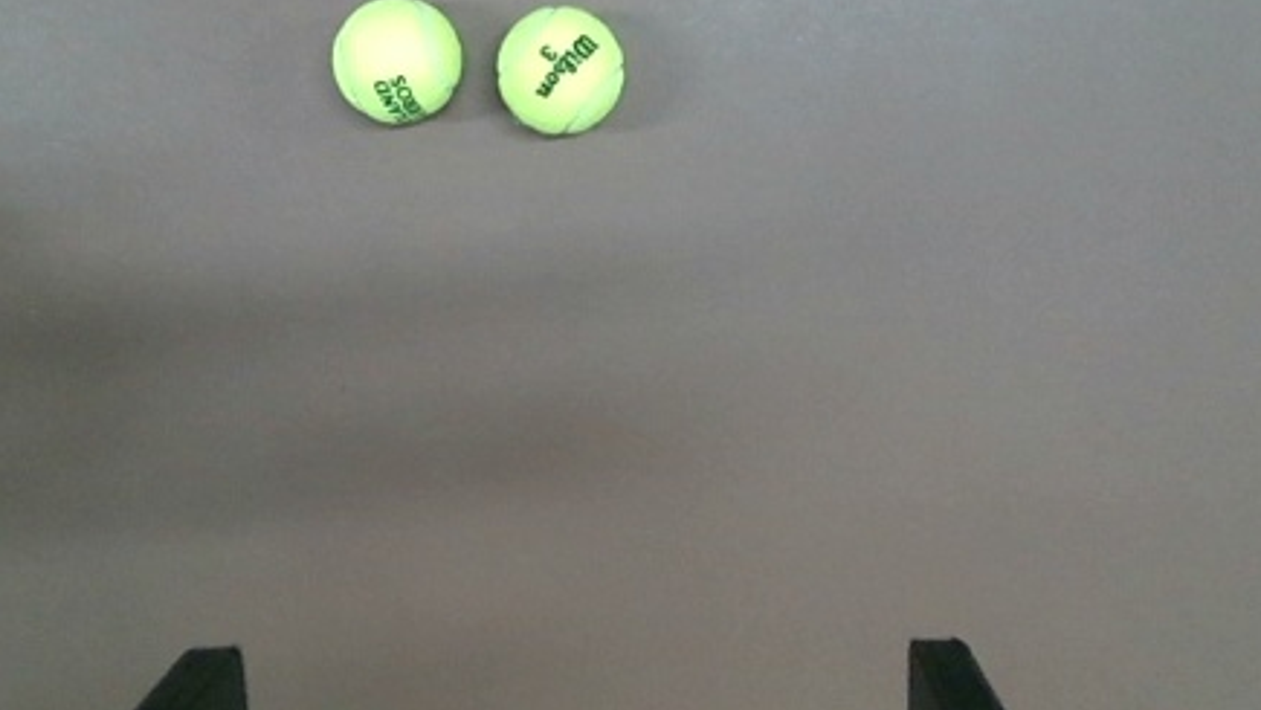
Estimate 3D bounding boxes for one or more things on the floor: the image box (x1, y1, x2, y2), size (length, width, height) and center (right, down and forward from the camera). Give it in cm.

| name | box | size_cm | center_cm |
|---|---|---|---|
| yellow tennis ball | [499, 6, 623, 136] | [6.4, 6.2, 6.0] | [-3.5, -15.5, 60.0] |

